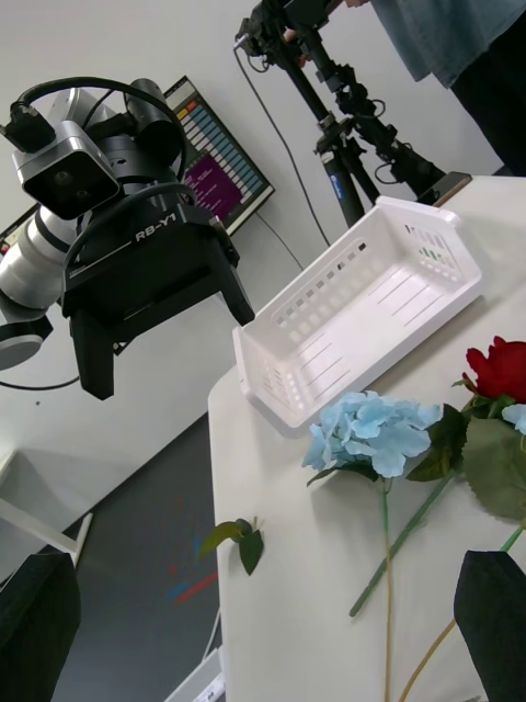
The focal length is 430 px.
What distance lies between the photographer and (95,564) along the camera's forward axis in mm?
2460

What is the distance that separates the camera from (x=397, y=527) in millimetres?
437

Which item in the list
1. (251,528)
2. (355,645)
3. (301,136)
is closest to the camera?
(355,645)

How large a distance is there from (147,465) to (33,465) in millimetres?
723

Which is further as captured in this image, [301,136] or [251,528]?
[301,136]

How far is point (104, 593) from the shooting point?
85.52 inches

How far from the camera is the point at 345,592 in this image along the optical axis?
42.7 centimetres

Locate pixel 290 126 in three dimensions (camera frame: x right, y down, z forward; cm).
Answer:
(16.4, -110.3, 209.2)

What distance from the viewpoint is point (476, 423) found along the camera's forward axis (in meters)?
0.397

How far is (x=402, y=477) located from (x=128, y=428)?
250.9cm

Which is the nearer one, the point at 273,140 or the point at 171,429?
the point at 273,140

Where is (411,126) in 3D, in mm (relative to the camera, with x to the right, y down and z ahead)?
(799, -1172, 2215)

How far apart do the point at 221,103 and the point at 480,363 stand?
202.8 cm

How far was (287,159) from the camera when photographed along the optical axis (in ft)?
7.107

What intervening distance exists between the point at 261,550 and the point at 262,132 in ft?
6.706

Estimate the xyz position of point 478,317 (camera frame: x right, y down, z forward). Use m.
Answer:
(0.288, -0.046, 0.559)

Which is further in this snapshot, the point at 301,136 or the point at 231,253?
the point at 301,136

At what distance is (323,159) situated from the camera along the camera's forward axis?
1.057m

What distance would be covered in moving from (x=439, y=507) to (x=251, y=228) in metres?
2.031

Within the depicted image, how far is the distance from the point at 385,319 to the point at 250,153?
1.740 meters

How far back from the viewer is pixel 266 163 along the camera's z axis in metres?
2.165

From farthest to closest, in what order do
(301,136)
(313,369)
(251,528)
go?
1. (301,136)
2. (313,369)
3. (251,528)

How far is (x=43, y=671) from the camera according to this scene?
8.5cm
